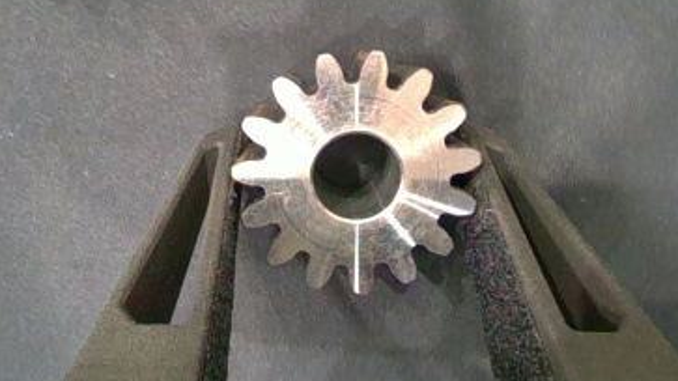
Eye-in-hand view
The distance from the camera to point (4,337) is 13.5cm.
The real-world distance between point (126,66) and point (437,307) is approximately 8.5cm.
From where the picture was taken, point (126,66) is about 12.2cm away.
